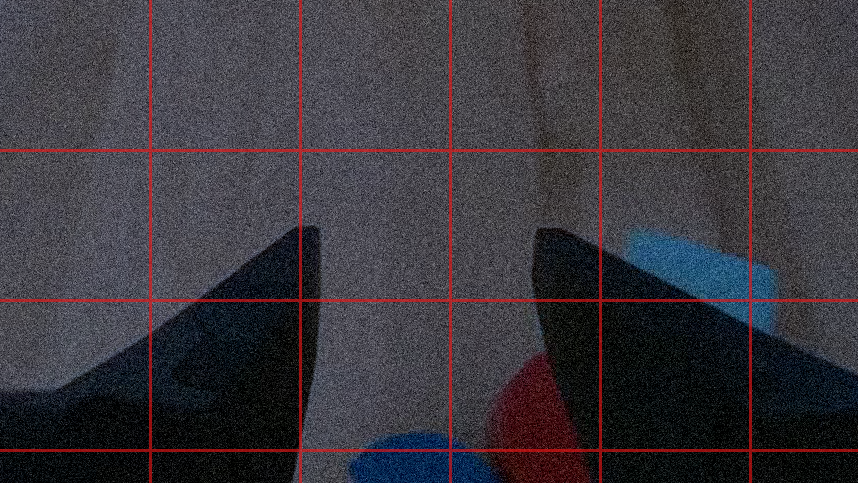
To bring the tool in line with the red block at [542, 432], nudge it right.
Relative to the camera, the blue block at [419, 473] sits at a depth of 13.8 cm.
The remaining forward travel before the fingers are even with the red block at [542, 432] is 1.5 cm.
